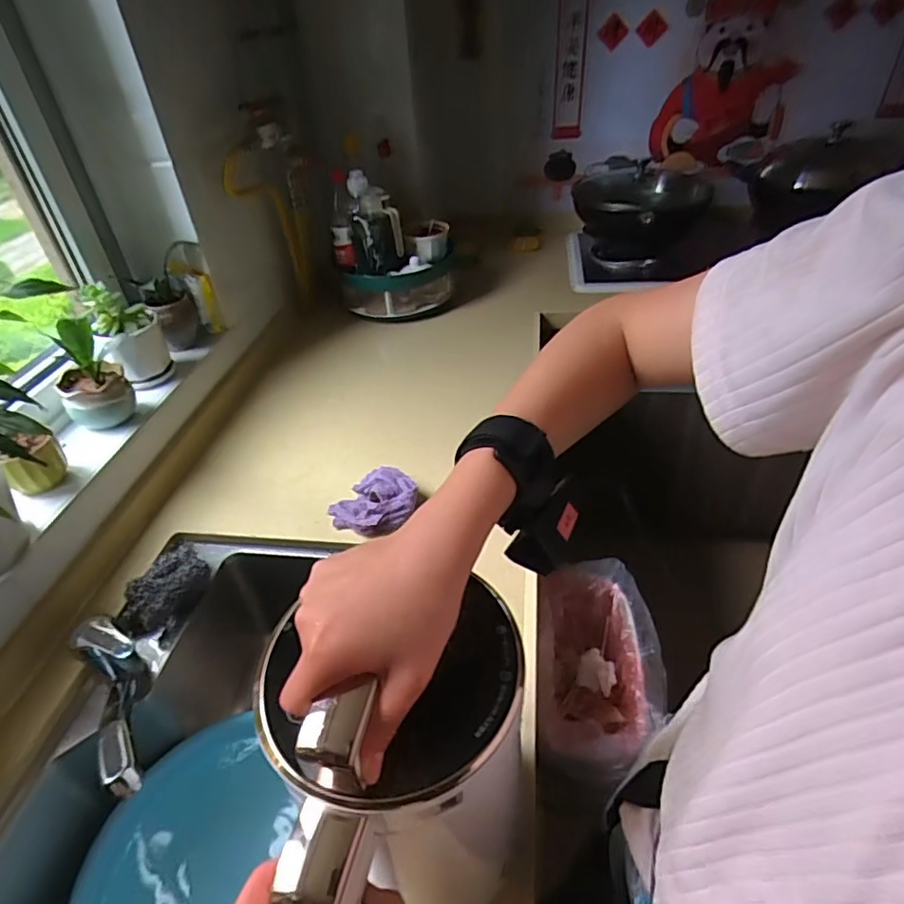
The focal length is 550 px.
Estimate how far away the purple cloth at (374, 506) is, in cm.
80.8
